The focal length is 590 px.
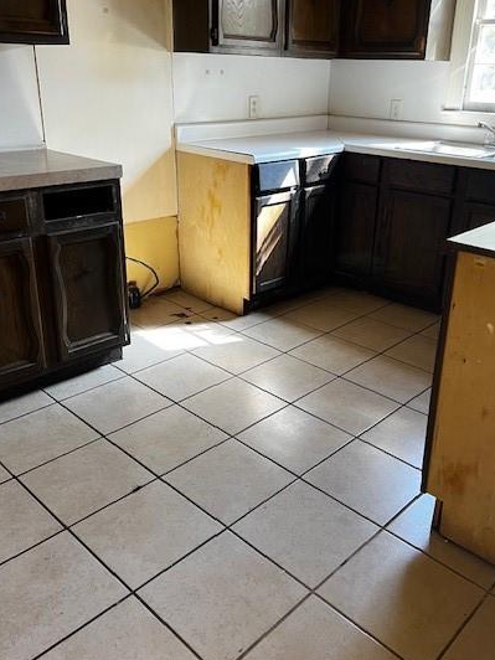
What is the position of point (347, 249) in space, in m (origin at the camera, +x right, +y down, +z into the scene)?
(0.61, -0.49, 3.58)

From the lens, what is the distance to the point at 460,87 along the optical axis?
343 centimetres

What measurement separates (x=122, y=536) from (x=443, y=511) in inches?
37.2

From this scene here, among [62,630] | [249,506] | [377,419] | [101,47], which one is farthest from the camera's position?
[101,47]

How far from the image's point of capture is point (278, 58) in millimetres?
3626

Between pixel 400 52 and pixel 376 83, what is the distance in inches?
19.5

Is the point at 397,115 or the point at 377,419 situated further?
the point at 397,115

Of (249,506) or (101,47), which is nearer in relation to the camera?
(249,506)

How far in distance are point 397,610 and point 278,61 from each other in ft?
10.5

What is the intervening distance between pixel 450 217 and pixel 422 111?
3.18ft

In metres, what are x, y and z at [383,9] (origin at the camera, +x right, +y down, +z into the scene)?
(0.78, -1.83, 3.28)

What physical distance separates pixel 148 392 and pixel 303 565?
1097 mm

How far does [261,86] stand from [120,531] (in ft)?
9.23

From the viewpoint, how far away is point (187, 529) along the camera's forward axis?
179 centimetres

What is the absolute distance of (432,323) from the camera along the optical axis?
323 cm

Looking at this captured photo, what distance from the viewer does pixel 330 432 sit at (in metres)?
2.26

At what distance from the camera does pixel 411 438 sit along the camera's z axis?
2225 mm

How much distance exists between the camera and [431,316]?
130 inches

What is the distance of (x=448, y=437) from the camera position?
1.66m

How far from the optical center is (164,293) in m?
3.58

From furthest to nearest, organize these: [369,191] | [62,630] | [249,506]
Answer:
[369,191]
[249,506]
[62,630]

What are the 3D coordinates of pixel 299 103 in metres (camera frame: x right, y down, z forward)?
(0.35, -1.51, 3.87)

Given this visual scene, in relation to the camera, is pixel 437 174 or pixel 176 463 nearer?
pixel 176 463
